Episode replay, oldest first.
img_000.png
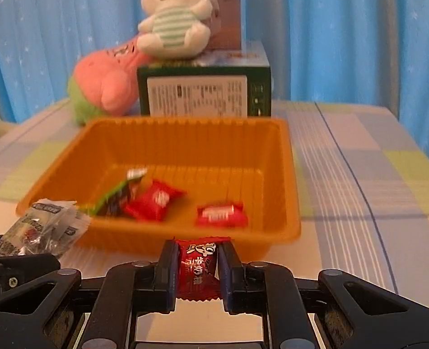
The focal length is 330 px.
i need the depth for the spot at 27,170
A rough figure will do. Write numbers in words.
forty-eight centimetres
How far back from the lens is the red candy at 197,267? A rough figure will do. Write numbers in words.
twelve centimetres
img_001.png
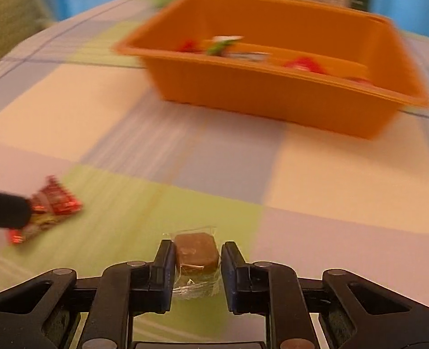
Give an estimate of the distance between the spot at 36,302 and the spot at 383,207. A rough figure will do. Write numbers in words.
twenty-three centimetres
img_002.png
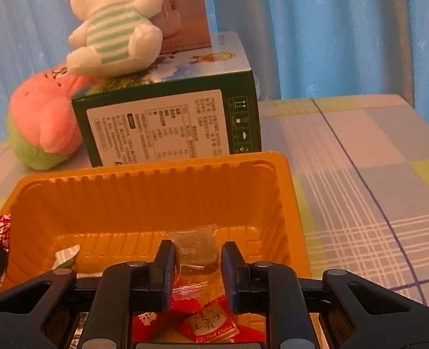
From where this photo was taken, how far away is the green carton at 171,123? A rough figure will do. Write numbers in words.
thirty-six centimetres
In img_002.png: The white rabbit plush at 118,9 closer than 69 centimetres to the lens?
yes
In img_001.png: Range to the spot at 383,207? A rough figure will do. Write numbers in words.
twenty-two centimetres
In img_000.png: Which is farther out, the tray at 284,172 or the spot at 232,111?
the spot at 232,111
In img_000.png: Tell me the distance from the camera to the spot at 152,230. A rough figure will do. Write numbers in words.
twenty-eight centimetres
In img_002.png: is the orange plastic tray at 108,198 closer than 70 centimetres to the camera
yes
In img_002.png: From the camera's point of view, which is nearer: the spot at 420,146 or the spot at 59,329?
the spot at 59,329
